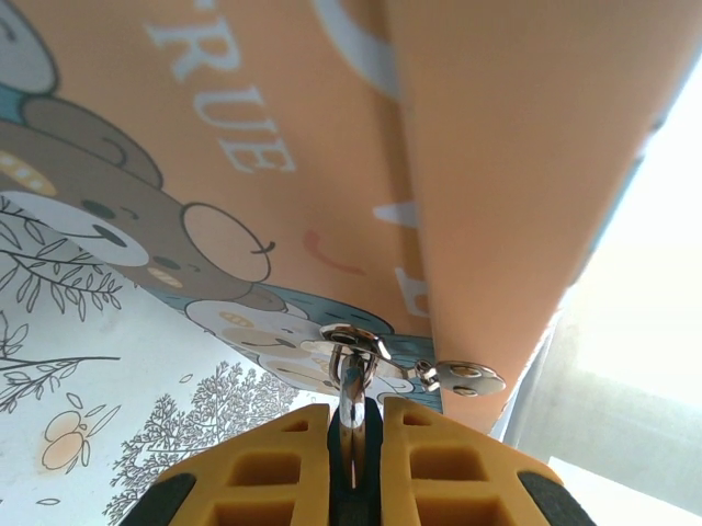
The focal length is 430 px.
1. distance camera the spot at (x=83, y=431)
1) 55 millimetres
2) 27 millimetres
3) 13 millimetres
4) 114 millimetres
4)
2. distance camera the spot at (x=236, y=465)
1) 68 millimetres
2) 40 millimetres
1)
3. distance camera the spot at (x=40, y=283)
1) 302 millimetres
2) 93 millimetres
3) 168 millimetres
2)
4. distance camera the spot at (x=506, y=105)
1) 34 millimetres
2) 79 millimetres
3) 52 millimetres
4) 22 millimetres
1)
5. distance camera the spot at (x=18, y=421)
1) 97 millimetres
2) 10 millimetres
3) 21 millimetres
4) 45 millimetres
1)
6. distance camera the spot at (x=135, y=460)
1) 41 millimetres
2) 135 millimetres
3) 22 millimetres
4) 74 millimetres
2)
